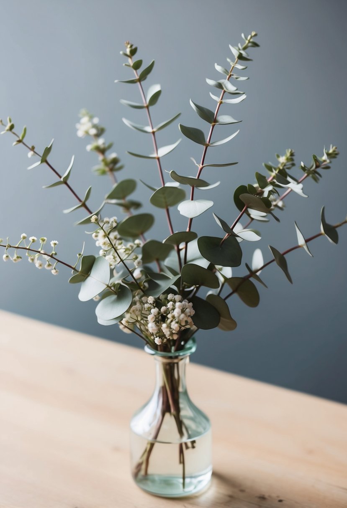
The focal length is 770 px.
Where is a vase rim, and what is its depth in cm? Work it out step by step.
Pixel: (174, 353)
Edges: (146, 352), (196, 347)
Size in pixels = √((196 - 146)² + (352 - 347)²) = 50 px
Physical size ≈ 4.8 cm
Distance = focal length × physical size / size in pixels = 770 × 4.8 / 50 = 73.9 cm
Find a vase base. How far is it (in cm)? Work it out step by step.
Pixel: (174, 484)
Edges: (136, 484), (208, 483)
Size in pixels = √((208 - 136)² + (484 - 483)²) = 72 px
Physical size ≈ 7.3 cm
Distance = focal length × physical size / size in pixels = 770 × 7.3 / 72 = 78.1 cm
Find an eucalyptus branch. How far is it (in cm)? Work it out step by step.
Pixel: (282, 254)
Edges: (223, 298), (346, 217)
Size in pixels = √((346 - 223)² + (298 - 217)²) = 147 px
Physical size ≈ 13.9 cm
Distance = focal length × physical size / size in pixels = 770 × 13.9 / 147 = 72.8 cm
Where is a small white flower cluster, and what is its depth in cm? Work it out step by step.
Pixel: (160, 317)
Edges: (122, 319), (193, 315)
Size in pixels = √((193 - 122)² + (319 - 315)²) = 71 px
Physical size ≈ 6.3 cm
Distance = focal length × physical size / size in pixels = 770 × 6.3 / 71 = 68.3 cm
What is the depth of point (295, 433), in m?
0.900
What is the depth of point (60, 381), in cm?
100.1
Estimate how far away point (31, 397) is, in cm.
95.6
